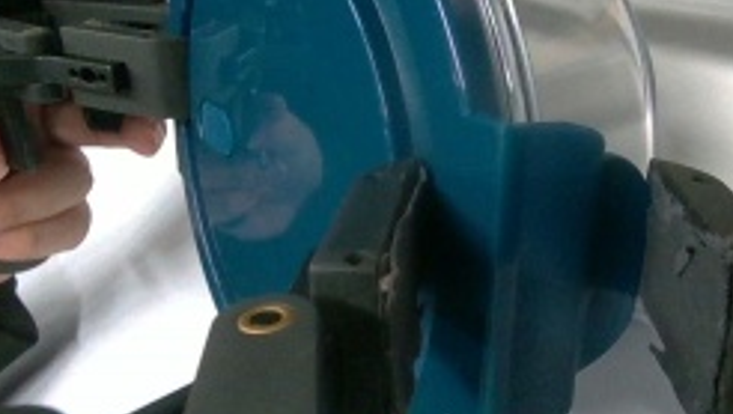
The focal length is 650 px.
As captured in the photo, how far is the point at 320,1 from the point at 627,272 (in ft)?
0.243

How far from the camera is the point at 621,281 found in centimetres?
9.7

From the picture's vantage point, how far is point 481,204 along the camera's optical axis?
0.086m

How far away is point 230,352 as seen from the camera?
0.213 ft

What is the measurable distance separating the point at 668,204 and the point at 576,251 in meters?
0.014

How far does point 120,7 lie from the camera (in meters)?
0.239

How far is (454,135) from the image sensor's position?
3.47 inches

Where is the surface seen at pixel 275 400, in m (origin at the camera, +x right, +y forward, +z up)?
(-0.007, 0.058, -0.017)

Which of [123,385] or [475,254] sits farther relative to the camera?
[123,385]

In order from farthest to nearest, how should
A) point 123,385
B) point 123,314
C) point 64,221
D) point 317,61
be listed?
1. point 123,314
2. point 123,385
3. point 64,221
4. point 317,61

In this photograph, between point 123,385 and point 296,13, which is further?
point 123,385

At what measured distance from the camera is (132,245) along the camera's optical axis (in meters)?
0.365

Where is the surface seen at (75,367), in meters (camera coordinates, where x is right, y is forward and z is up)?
(-0.133, 0.328, -0.075)

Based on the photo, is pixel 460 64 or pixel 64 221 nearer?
pixel 460 64

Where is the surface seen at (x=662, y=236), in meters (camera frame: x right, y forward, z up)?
(0.042, 0.087, -0.004)

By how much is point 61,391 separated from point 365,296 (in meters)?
0.297

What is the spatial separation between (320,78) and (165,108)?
3.25 inches

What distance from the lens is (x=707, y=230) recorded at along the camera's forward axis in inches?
2.88

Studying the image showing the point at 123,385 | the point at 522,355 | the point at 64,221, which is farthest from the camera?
the point at 123,385

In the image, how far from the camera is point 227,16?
0.174 metres

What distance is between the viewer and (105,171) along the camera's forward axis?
1.472 ft

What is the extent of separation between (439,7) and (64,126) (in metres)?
0.198
